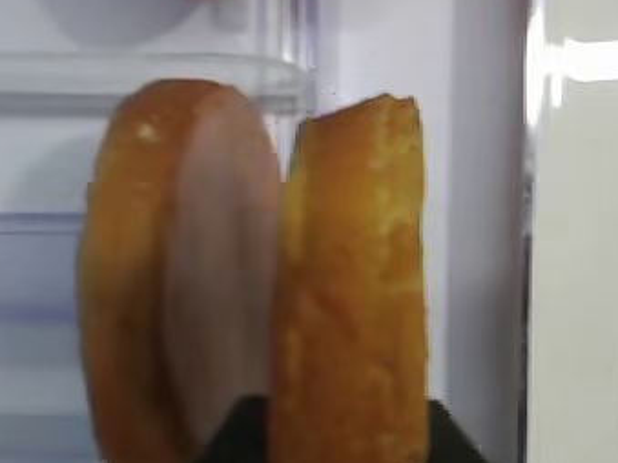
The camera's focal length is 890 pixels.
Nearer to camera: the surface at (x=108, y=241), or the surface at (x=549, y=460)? Comparing the surface at (x=108, y=241) with the surface at (x=549, y=460), the nearer to the camera is the surface at (x=108, y=241).
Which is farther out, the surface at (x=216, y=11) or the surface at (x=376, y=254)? Of the surface at (x=216, y=11) and the surface at (x=376, y=254), the one with the larger depth is the surface at (x=216, y=11).
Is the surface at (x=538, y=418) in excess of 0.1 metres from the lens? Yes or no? yes
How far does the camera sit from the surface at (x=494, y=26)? The z-distance from the camera to the surface at (x=494, y=26) is 0.248 metres.
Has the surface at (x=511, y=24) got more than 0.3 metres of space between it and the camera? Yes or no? no
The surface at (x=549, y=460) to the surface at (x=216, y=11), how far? The straight-line distance between the surface at (x=549, y=460) and the surface at (x=216, y=11) is 0.160 metres.
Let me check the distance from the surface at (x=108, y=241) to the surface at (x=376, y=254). The segment joining the surface at (x=108, y=241) and the surface at (x=376, y=254) has a length of 0.082 metres.
